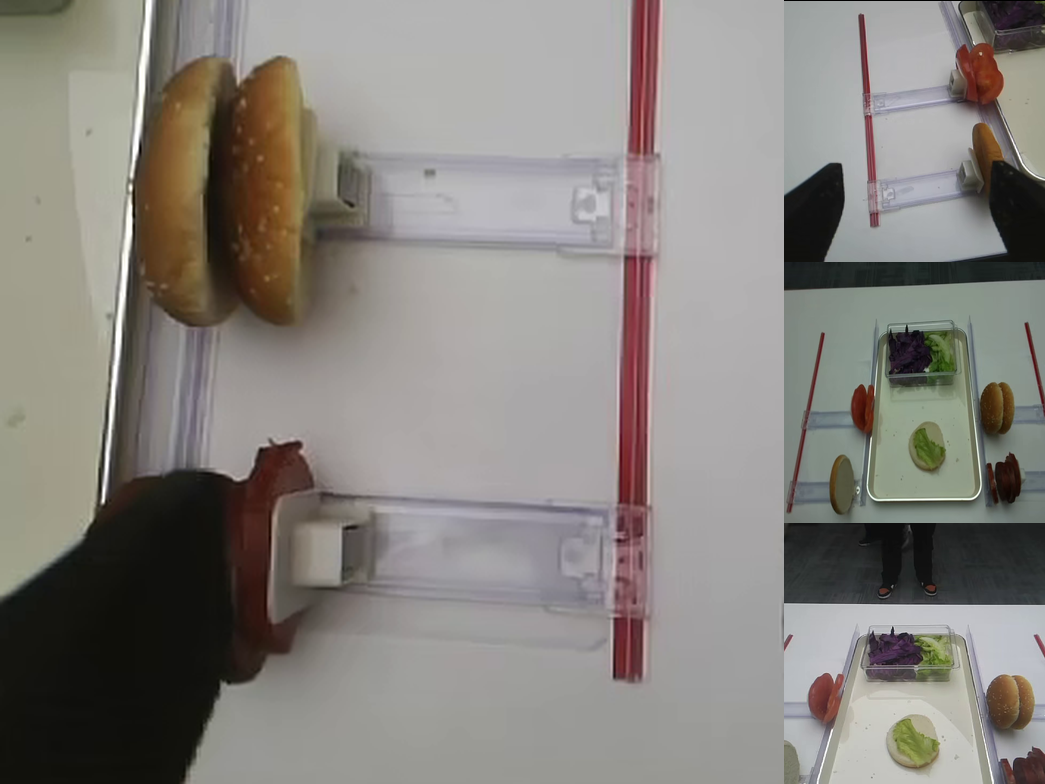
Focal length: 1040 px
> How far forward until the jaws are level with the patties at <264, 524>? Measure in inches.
Approx. 6.7 inches
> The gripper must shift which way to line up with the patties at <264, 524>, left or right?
Left
